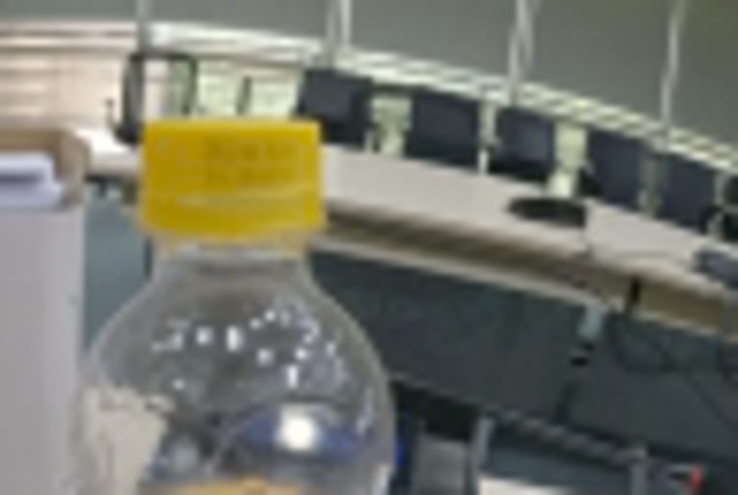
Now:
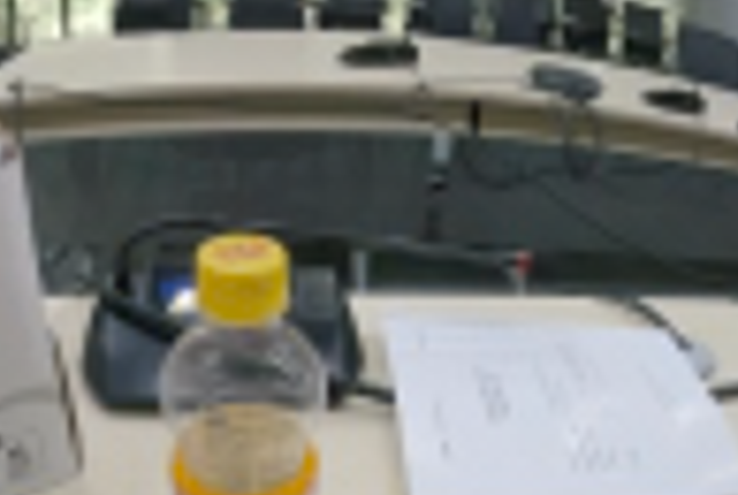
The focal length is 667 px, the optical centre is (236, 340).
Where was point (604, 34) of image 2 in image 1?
out of view
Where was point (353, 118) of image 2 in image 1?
[511, 272]
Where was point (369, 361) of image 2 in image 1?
out of view
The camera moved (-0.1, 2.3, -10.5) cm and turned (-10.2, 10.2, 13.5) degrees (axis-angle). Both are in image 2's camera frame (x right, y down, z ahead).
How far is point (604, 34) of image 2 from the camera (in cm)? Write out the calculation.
Same point in image 1: out of view, so can't triangulate
Depth by eye ≈ 476.4 cm
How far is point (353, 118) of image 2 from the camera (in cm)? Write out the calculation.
Same point in image 1: (511, 272)
Lens distortion: too large to triangulate
Depth by eye ≈ 151.6 cm
